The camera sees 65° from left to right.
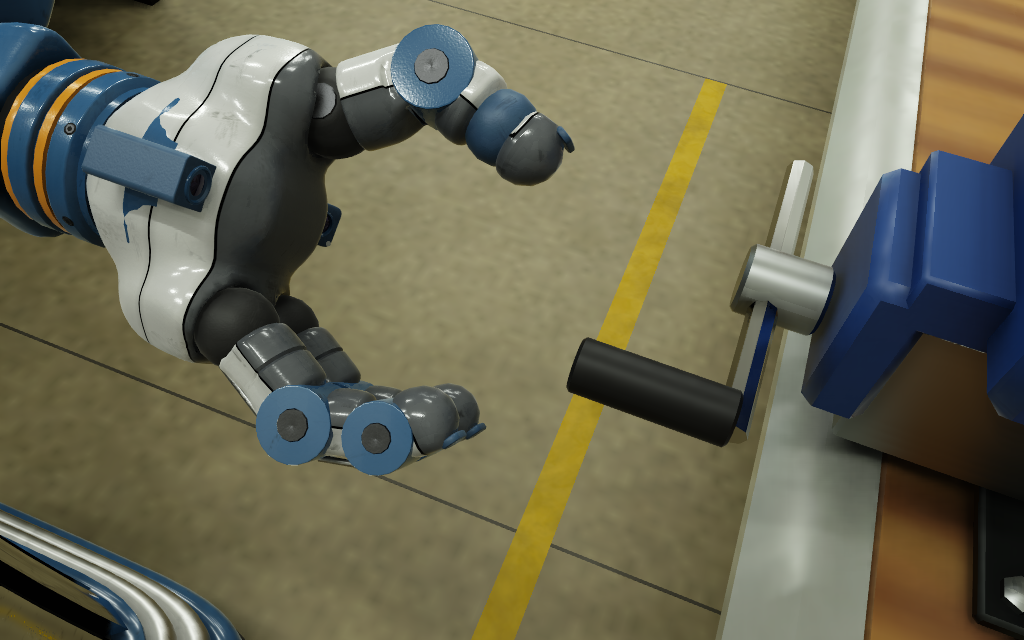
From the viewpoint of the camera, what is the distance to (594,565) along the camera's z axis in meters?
1.08

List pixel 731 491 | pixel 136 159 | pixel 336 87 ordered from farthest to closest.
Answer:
pixel 731 491 > pixel 336 87 > pixel 136 159

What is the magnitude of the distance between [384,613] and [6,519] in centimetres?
44.2

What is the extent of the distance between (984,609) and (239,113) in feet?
0.88

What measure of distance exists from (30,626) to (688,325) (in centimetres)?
102.3

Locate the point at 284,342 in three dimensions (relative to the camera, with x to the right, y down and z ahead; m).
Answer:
(-0.068, 0.007, 0.240)

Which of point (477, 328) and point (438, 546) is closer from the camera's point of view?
point (438, 546)

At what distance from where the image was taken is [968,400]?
0.24 m

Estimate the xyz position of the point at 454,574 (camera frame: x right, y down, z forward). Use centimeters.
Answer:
(-7.6, 33.4, 106.0)

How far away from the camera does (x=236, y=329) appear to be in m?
0.24

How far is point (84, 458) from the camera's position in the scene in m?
1.12

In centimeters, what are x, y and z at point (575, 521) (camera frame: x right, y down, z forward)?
(8.8, 28.0, 112.1)

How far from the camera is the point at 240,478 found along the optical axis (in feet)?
3.69

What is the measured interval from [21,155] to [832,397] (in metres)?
0.26

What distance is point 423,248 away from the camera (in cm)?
143.2

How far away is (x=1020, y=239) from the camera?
217 millimetres

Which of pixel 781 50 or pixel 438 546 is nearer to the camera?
pixel 438 546

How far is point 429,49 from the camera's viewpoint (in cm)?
24.5

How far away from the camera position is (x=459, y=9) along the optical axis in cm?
194.7

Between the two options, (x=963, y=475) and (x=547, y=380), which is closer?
(x=963, y=475)

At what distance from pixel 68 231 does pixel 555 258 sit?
3.936ft

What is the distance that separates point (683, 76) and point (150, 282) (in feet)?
5.76

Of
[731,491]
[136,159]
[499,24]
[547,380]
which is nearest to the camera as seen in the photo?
[136,159]
